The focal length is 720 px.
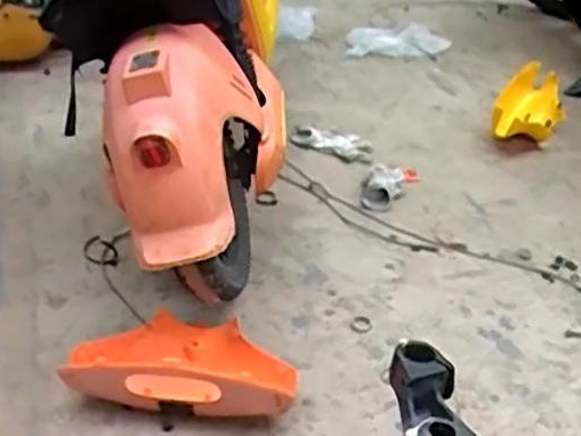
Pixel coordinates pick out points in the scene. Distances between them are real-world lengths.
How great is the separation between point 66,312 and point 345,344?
0.399m

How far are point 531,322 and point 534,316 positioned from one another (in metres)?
0.016

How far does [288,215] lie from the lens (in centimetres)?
127.8

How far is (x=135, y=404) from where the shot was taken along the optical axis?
0.893 m

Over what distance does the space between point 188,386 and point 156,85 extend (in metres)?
0.366

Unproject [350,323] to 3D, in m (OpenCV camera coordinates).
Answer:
(0.091, 0.158, 1.078)

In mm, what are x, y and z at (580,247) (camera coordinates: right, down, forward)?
(519, 52, 1275)

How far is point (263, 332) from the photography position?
106.9cm

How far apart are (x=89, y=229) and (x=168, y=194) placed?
0.972 feet

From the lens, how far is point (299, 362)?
39.69 inches

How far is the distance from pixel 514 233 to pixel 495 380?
367mm

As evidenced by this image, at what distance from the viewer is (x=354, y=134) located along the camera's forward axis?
1.540 meters

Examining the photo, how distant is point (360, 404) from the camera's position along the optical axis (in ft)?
3.151

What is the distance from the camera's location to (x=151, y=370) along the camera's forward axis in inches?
33.87

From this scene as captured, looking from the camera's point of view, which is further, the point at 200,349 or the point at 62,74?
the point at 62,74

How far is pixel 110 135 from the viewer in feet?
2.830

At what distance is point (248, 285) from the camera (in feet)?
3.681

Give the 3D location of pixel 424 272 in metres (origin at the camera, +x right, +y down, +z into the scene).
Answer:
(0.223, 0.091, 1.201)

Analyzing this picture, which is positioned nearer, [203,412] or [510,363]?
[203,412]

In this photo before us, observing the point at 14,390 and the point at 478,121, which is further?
the point at 478,121

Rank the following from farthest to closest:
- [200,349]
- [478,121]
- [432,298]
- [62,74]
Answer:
[478,121] > [62,74] > [432,298] > [200,349]

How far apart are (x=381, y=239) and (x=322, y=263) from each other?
15.5cm

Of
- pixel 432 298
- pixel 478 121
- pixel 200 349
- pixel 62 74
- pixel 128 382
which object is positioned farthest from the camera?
pixel 478 121
